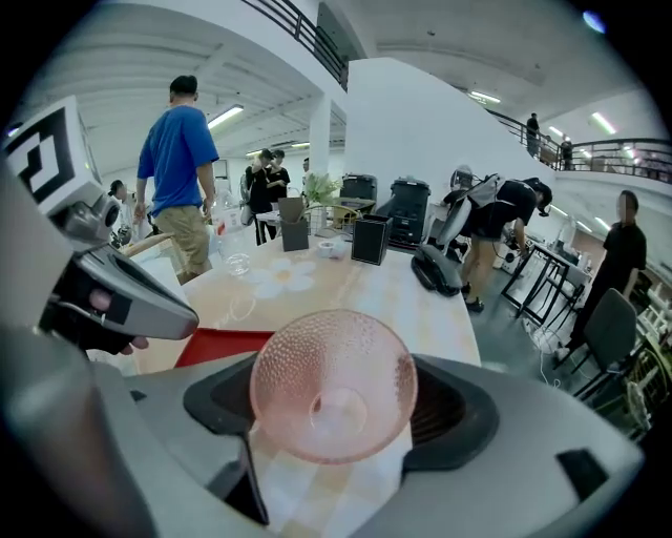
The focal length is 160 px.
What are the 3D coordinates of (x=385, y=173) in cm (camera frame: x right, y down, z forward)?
(88.2, -177.1, 248.5)

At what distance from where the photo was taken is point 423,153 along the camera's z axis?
216.2 cm

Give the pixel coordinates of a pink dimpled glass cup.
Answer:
[330, 388]

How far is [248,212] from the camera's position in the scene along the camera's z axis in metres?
2.029

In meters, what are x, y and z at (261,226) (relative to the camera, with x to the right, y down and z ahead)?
(-1.048, -0.663, 2.072)

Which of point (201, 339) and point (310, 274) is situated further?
point (310, 274)

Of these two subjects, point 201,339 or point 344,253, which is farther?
point 344,253

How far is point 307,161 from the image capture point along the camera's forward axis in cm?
223.2

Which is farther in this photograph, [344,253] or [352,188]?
[352,188]

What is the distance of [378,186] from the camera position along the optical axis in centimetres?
260.3

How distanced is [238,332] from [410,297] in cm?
31.2

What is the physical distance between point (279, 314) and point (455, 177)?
339.0 centimetres

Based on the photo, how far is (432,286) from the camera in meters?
0.323

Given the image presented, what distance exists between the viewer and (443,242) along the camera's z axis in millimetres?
1192

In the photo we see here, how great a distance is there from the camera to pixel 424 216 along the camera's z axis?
2.147 m

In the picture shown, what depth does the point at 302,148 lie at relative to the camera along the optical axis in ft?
11.469

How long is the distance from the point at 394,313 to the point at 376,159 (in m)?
3.071

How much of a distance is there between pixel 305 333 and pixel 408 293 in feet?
0.937
